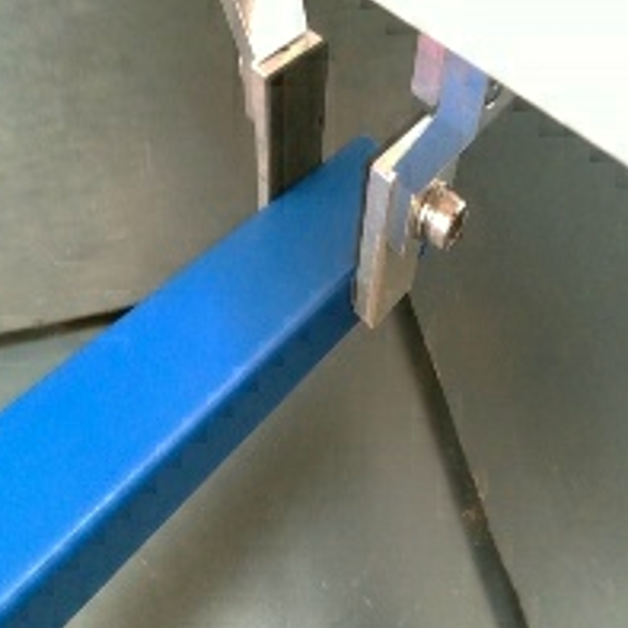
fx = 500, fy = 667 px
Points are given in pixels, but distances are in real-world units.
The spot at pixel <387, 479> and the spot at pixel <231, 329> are 87 mm apart.
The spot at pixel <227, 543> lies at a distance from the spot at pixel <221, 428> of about 61 mm.
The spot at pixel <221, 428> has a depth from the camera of 131 mm.
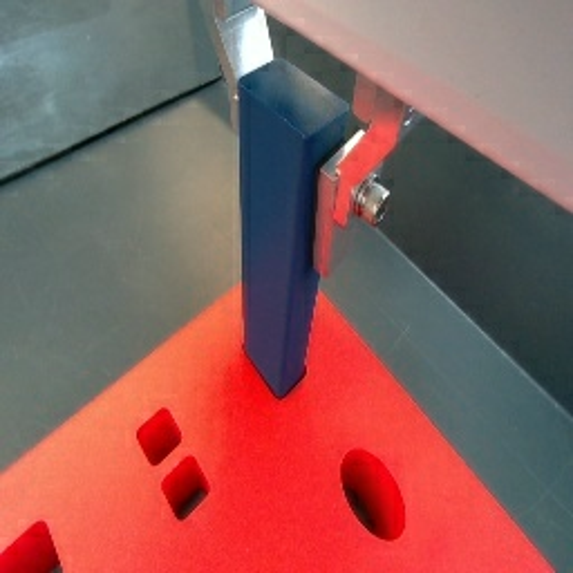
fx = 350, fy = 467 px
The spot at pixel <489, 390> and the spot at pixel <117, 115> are 399 mm apart.
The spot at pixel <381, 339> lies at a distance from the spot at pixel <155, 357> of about 172 mm.
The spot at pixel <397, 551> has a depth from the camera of 168 mm.
